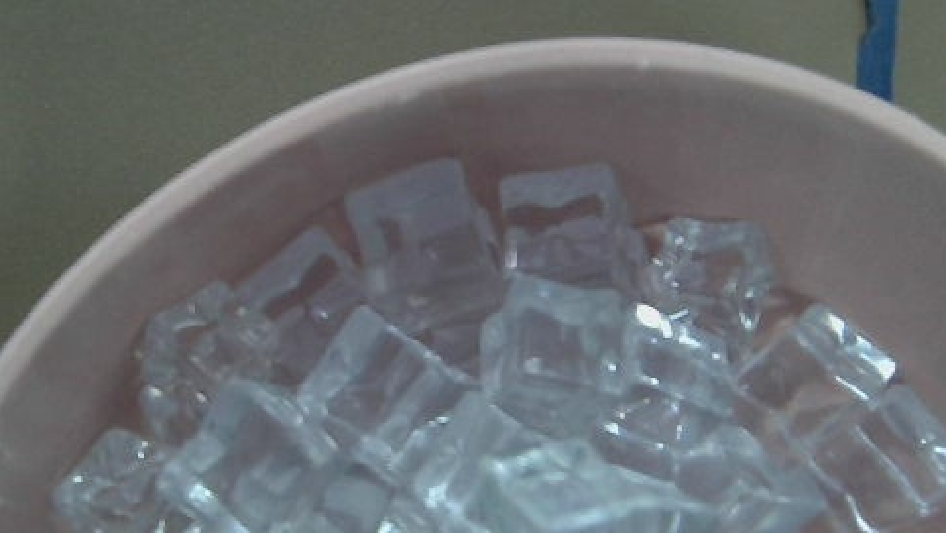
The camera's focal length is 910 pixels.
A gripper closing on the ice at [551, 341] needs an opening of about 2.6 centimetres.
